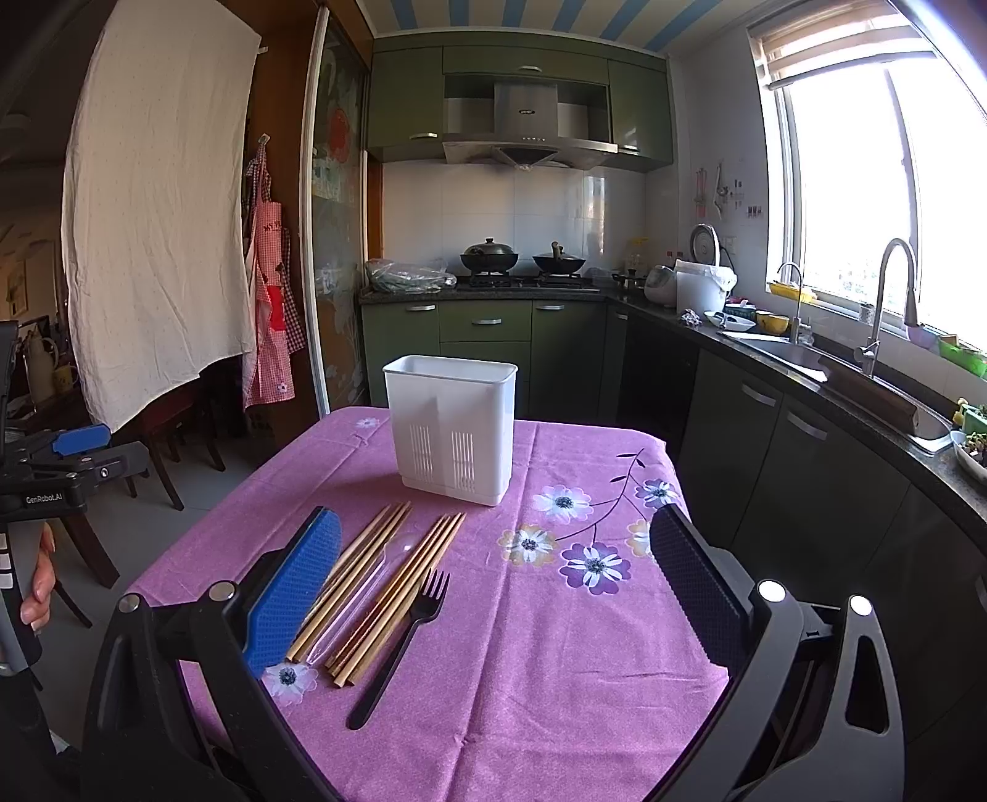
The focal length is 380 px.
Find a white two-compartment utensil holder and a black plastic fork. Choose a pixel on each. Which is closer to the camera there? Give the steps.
White two-compartment utensil holder: pixel (450, 408), depth ≈ 40.0 cm
Black plastic fork: pixel (426, 605), depth ≈ 30.1 cm
Depths: 30.1 < 40.0
Closer to the camera: black plastic fork
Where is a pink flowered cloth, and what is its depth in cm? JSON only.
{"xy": [563, 675], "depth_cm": 23.7}
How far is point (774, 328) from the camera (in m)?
1.076
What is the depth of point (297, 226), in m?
1.160
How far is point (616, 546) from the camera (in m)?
0.372
